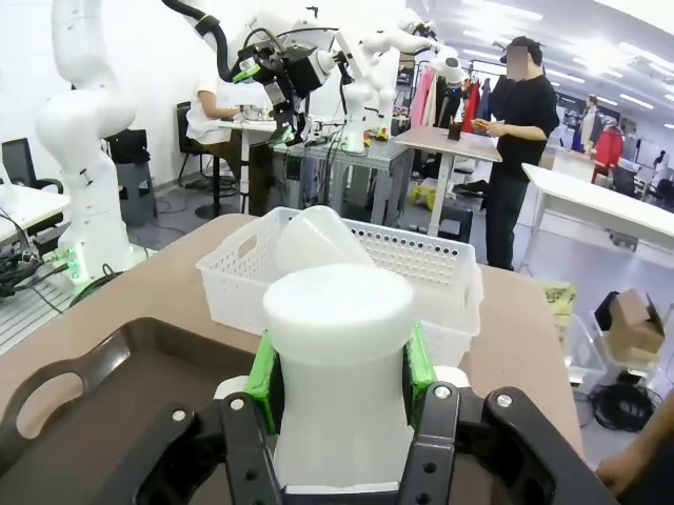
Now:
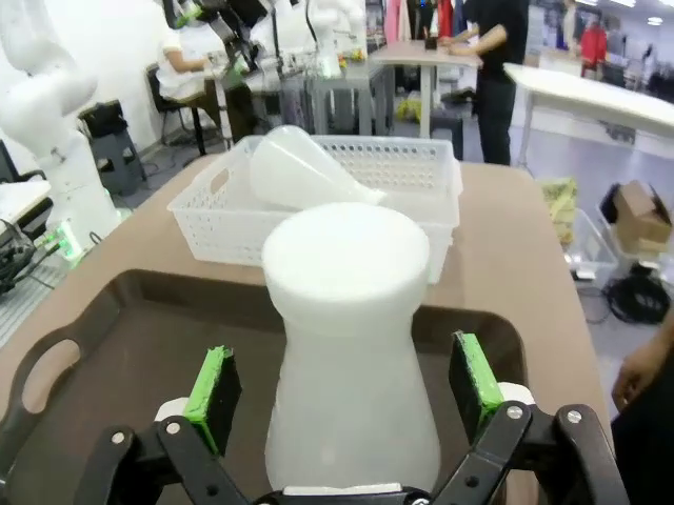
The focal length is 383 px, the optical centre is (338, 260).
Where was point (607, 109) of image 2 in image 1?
[614, 217]
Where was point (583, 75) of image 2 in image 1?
[594, 179]
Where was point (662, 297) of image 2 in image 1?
[647, 405]
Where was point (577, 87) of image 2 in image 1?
[588, 194]
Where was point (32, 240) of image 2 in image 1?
[40, 252]
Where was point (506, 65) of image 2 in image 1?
[524, 165]
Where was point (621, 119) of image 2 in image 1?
[627, 228]
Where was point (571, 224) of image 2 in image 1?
[565, 328]
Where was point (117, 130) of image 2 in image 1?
[138, 161]
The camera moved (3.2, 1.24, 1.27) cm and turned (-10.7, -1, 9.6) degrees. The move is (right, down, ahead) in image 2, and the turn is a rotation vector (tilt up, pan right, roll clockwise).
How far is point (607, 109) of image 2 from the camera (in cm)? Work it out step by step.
In image 1: (614, 217)
Lens distortion: too large to triangulate
Depth by eye ≈ 112.9 cm
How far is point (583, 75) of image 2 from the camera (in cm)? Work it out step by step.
In image 1: (594, 179)
Lens distortion: too large to triangulate
Depth by eye ≈ 419.1 cm
